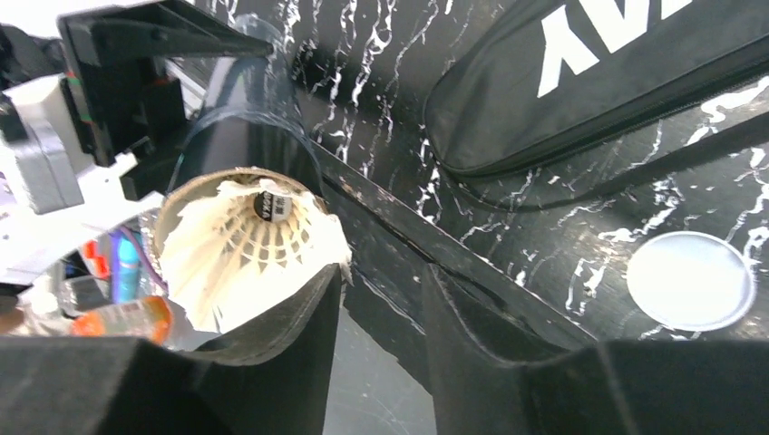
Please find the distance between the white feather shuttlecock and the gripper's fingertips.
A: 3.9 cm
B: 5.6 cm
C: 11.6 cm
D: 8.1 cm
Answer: B
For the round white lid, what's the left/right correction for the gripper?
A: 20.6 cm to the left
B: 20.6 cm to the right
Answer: B
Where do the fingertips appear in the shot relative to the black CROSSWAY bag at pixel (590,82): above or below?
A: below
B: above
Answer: A
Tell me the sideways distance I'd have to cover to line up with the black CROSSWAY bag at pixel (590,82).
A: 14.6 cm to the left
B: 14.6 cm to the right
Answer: B
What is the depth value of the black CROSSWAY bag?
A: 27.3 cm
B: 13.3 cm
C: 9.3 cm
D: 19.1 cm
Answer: A
